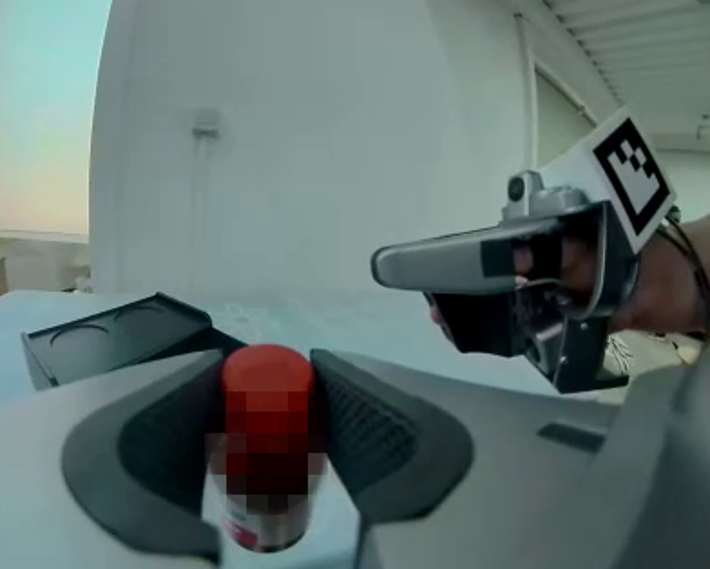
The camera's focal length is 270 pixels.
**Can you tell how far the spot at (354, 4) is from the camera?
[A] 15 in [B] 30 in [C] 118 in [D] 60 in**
B

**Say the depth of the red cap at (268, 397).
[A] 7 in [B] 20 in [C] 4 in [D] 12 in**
C

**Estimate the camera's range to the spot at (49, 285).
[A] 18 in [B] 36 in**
B

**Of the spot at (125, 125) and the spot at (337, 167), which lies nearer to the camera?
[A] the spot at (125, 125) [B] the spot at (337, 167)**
A

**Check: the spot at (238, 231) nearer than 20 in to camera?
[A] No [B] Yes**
A

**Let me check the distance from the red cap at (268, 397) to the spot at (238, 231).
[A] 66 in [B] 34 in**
B

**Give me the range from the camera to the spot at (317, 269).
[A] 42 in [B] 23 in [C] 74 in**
A

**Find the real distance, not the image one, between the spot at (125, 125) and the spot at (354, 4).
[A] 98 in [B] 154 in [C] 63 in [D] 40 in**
D

